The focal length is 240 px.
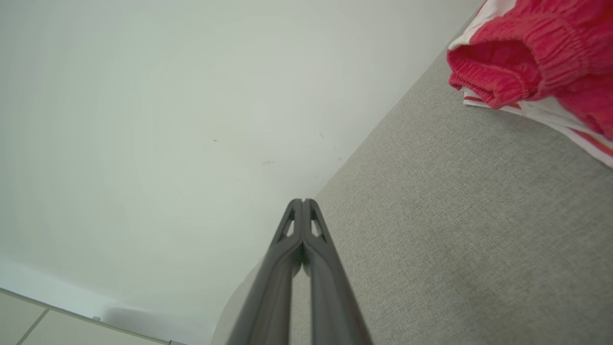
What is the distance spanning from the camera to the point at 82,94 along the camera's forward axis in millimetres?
470

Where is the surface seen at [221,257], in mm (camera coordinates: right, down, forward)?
(-246, 255, 702)

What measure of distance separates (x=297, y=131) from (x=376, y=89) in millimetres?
185

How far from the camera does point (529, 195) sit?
139 millimetres

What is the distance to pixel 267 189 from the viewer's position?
572 mm

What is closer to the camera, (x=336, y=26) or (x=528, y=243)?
(x=528, y=243)

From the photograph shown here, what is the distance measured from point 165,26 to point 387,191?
1.606ft

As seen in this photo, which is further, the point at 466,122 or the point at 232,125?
the point at 232,125

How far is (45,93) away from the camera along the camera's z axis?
0.466m

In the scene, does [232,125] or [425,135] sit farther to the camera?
[232,125]

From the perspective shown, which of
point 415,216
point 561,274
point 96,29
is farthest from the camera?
point 96,29

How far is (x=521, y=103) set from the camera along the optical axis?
153 mm

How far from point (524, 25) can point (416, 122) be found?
177 millimetres

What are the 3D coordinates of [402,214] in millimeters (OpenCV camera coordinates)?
(94, 41, 224)

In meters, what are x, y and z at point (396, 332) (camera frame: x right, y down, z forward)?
(0.068, 0.117, 0.169)

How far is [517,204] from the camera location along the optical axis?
0.142 metres

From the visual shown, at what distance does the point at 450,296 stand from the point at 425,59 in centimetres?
45.0

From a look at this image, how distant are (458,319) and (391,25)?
0.465 metres

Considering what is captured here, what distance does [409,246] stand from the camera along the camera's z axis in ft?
0.653

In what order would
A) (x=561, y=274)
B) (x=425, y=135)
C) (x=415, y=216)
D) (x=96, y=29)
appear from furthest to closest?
(x=96, y=29)
(x=425, y=135)
(x=415, y=216)
(x=561, y=274)

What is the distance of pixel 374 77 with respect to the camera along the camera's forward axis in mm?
470

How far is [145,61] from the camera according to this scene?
45.3 cm

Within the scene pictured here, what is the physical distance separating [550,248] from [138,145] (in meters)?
0.646
